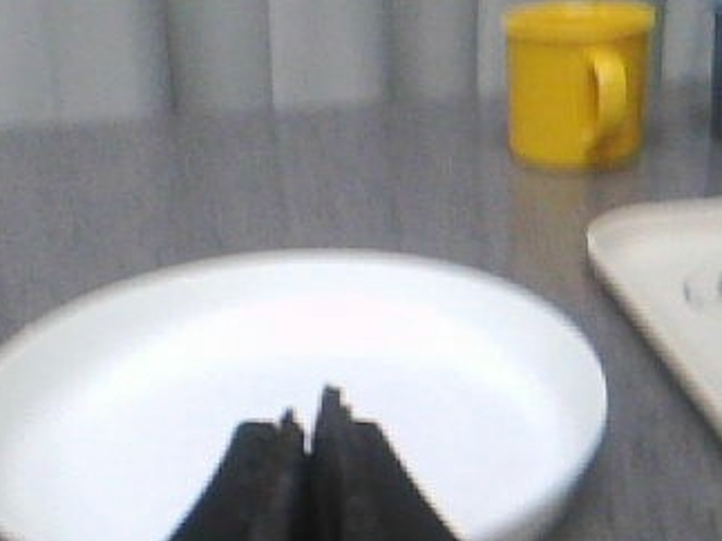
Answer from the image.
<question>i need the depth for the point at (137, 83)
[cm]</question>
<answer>71.6 centimeters</answer>
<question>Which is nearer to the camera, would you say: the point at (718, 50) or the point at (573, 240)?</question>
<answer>The point at (573, 240)</answer>
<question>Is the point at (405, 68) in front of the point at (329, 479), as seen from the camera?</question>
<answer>Nope</answer>
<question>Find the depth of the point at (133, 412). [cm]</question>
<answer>35.4 centimeters</answer>
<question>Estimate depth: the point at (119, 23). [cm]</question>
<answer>69.9 centimeters</answer>
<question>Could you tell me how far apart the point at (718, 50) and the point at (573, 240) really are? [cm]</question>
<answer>18.7 centimeters</answer>
